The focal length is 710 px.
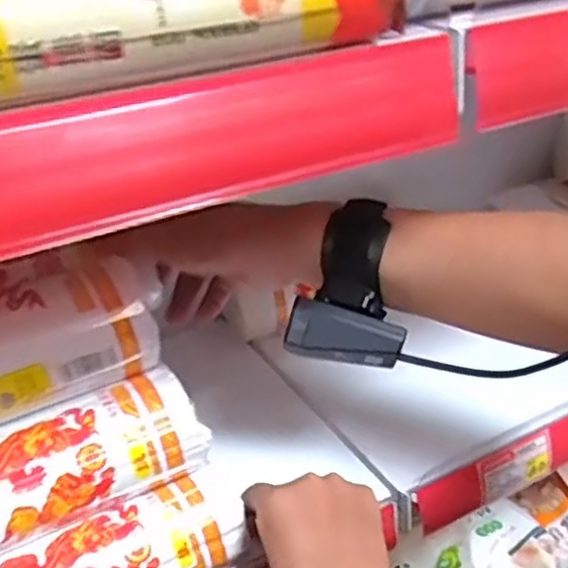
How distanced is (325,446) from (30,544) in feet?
0.762

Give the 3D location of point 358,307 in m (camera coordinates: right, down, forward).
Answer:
(0.045, 0.017, 0.429)

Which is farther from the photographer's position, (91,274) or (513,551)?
(513,551)

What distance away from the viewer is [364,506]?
0.405m

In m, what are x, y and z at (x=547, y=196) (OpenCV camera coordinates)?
(0.279, -0.086, 0.770)

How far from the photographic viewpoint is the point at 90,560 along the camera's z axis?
375mm

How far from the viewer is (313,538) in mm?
364

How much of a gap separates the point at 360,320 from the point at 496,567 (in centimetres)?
49.6

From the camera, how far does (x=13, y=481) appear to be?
36.6 centimetres

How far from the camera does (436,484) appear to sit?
493mm

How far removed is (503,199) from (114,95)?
60.4 centimetres

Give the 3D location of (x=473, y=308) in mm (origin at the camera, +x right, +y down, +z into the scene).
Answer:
(108, 16, 404)

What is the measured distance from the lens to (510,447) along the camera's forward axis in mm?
523

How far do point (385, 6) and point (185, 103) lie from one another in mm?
89

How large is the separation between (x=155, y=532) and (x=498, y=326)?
229 mm

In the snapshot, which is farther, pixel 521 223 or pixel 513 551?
pixel 513 551

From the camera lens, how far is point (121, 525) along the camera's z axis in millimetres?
392

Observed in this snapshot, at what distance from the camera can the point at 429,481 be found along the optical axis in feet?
1.621

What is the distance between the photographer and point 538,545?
2.561 feet

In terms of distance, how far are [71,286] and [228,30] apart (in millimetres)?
174
